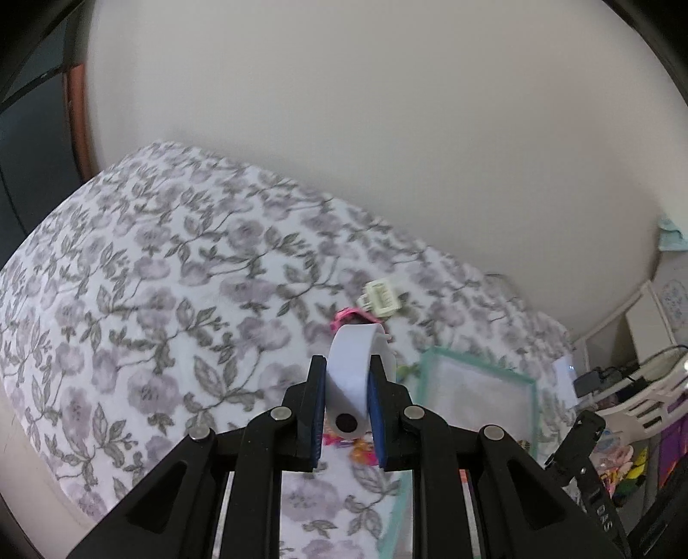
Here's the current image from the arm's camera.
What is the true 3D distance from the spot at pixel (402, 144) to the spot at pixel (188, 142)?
roughly 22.4 inches
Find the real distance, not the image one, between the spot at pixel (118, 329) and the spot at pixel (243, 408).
roughly 8.1 inches
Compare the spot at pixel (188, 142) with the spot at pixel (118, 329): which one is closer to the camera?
the spot at pixel (118, 329)
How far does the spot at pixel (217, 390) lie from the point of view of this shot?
roughly 10.4 inches
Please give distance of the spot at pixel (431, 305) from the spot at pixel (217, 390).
roughly 13.3 inches
